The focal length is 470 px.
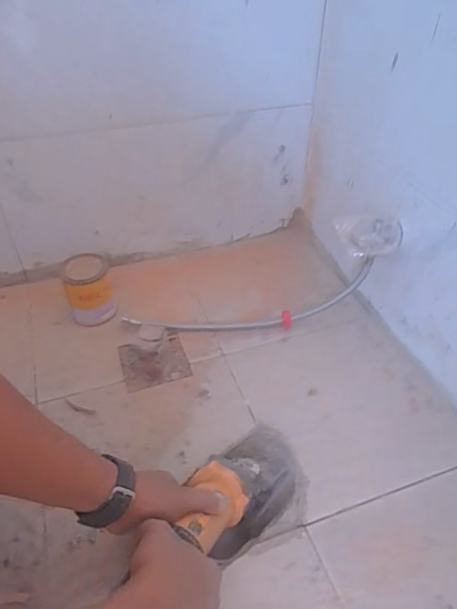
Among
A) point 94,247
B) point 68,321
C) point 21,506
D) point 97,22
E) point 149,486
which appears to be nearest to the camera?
point 149,486

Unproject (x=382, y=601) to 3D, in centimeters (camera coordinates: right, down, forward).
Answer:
(17.0, 32.7, 51.7)

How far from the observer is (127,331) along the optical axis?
82.2cm

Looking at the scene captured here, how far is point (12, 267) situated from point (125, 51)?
44.6 centimetres

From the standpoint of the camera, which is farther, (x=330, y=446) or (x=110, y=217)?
(x=110, y=217)

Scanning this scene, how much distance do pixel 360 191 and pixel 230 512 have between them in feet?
2.091

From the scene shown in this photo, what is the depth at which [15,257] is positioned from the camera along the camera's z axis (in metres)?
0.894

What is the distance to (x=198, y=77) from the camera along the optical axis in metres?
0.806

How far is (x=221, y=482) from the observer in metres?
0.568

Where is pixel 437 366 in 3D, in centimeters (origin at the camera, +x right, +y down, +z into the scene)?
(31.7, 9.4, 71.3)

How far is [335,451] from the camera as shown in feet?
2.154

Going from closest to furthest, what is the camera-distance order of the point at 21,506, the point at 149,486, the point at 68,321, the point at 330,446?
the point at 149,486 → the point at 21,506 → the point at 330,446 → the point at 68,321

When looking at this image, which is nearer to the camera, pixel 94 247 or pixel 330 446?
pixel 330 446

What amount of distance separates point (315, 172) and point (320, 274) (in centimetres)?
20.7

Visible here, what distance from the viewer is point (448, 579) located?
0.535m

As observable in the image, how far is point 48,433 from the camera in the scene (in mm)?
432

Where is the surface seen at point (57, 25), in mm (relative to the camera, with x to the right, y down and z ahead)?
(-260, -427, 717)

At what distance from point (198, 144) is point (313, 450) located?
570 millimetres

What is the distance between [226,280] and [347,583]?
1.848 feet

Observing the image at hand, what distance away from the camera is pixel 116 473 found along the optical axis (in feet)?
1.533

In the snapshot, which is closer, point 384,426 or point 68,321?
point 384,426

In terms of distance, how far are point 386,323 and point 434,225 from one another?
0.229 metres

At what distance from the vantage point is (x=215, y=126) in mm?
858
